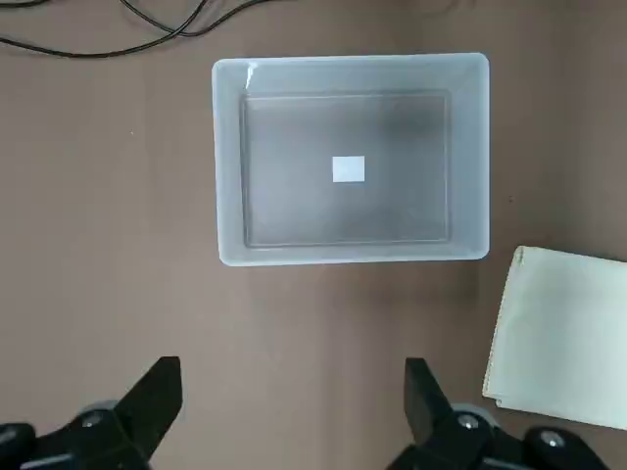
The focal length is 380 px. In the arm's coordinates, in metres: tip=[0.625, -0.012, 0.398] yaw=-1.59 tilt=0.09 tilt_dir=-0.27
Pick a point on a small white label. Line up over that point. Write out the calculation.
Small white label: at (349, 170)
Spot straight below the gripper: (308, 263)
Error right in the image ≈ 0.058 m
Error up in the image ≈ 0.134 m
Image right, in the arm's axes = (cos(yaw), sin(yaw)) = (cos(-1.59), sin(-1.59)) = (-0.019, -1.000)
Image up, in the arm's axes = (-sin(yaw), cos(yaw)) = (1.000, -0.019)
Move = error right × image right + error up × image up = 0.058 × (-0.019, -1.000) + 0.134 × (1.000, -0.019) = (0.133, -0.061) m
New position = tip + move = (0.625, -0.012) + (0.133, -0.061) = (0.758, -0.073) m
Distance to move = √(0.133² + (-0.061)²) = 0.146 m
Lined up to begin with (within 0.02 m)? 0.146 ≥ 0.02, so no
